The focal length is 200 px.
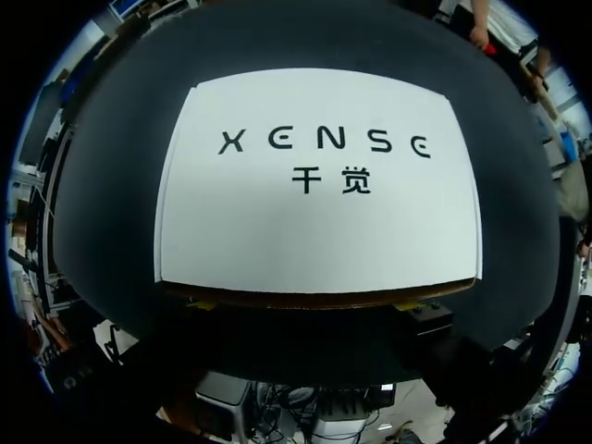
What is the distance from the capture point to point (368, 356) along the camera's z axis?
122 millimetres

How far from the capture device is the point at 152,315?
0.417ft

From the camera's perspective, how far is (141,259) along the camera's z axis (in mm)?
133

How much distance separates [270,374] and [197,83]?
0.298 metres

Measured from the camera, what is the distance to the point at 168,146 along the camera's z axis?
0.459 ft

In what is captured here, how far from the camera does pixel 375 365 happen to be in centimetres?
12.2

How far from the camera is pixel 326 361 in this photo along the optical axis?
12.3 cm

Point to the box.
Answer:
(314, 204)

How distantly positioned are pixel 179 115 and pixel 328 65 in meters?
0.162

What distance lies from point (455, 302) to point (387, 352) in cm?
7.6

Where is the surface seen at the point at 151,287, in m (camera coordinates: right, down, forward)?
(-0.138, 0.053, 0.130)

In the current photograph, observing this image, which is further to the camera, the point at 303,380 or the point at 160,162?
the point at 160,162

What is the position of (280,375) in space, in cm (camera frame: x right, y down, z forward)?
(-1.9, 11.6, 12.2)

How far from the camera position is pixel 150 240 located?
134mm

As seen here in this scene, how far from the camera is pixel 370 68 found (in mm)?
150

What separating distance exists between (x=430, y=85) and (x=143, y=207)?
0.340 metres
